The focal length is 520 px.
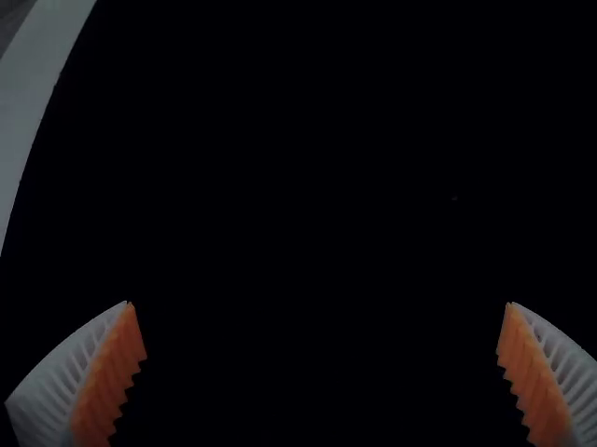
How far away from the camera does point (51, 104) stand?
1.344ft

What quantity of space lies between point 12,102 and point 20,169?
0.488ft

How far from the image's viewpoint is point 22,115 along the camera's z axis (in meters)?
0.441

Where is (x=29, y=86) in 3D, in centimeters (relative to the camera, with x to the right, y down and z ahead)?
(-34.2, -17.0, 47.5)

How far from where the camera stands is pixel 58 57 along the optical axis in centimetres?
48.9

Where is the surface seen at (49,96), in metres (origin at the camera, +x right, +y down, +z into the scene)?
(-0.285, -0.141, 0.440)

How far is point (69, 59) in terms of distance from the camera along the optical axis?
45.1 cm

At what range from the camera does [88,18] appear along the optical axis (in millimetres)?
497

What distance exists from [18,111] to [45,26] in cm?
21.2

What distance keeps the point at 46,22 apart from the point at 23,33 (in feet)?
0.198

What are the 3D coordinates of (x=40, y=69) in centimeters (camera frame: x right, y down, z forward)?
(-33.7, -19.4, 48.8)

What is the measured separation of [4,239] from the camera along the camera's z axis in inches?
13.07

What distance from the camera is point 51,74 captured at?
0.468 m

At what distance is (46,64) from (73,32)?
0.059m

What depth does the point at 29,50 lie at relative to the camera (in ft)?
1.772

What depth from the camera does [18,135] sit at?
422mm
